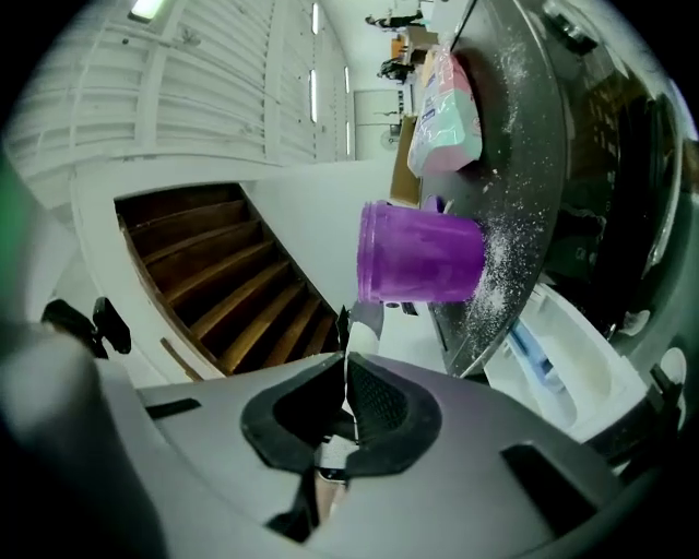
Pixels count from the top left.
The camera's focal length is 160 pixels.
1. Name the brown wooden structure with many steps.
A staircase
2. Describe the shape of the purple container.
It is roughly cylindrical.
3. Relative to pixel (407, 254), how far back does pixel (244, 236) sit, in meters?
The front-to-back separation from pixel (407, 254) back to pixel (244, 236) is 1.209 m.
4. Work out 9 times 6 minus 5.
Forty-nine
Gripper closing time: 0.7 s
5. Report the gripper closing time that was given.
The gripper closing time is 0.7 s.
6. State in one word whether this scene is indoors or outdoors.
Indoors
